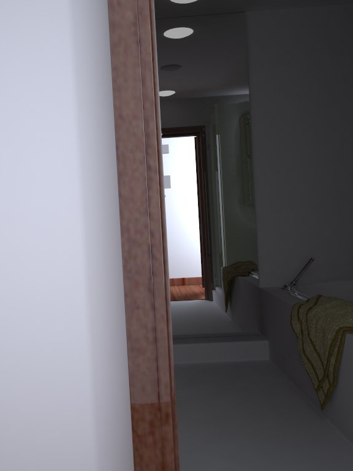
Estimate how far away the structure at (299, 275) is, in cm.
354.8
